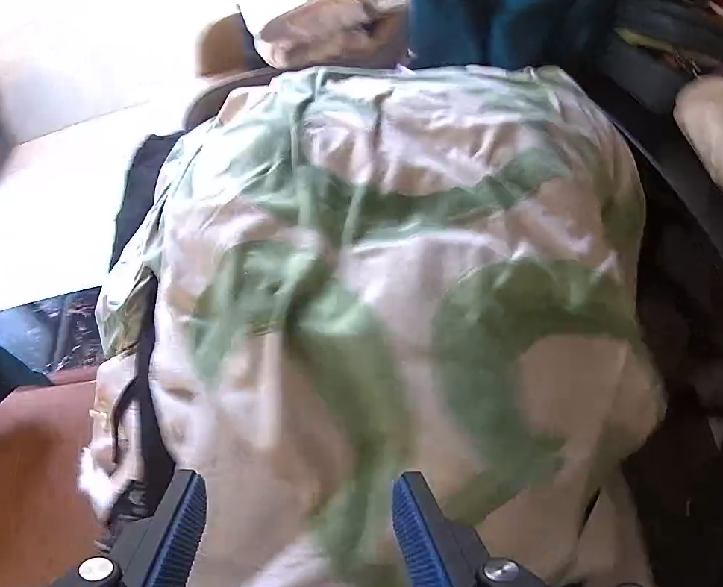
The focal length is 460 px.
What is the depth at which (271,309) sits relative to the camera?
242 millimetres

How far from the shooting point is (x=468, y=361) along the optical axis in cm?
22.7

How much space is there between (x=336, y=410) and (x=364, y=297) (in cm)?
6.0

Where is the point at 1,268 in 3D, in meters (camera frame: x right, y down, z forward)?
(-1.251, -0.140, 1.256)

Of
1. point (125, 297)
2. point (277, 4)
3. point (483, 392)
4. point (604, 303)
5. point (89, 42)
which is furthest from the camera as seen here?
point (89, 42)

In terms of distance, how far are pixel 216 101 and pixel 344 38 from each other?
9.36 inches

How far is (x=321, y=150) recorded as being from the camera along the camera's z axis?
291 millimetres

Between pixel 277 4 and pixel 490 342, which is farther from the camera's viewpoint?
pixel 277 4

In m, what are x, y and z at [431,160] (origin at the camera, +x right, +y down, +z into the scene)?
(0.047, -0.087, 0.290)

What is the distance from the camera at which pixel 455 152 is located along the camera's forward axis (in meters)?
0.298

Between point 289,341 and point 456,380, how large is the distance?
8.7 centimetres

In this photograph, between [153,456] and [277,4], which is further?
[277,4]

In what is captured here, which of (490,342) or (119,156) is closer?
(490,342)

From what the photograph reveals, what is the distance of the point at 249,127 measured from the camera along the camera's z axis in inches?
12.66

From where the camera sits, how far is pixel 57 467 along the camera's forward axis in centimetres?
83.9

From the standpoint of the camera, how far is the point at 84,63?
5.275 feet

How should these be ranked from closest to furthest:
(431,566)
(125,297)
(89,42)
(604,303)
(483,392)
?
(431,566)
(483,392)
(604,303)
(125,297)
(89,42)

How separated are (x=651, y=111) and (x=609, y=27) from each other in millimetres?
130

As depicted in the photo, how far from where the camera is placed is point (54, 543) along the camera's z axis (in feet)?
2.378

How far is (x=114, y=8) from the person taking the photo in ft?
4.832

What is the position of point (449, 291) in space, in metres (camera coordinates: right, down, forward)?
(0.047, -0.002, 0.242)

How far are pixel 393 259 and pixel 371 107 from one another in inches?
5.32

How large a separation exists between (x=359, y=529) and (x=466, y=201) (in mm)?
198
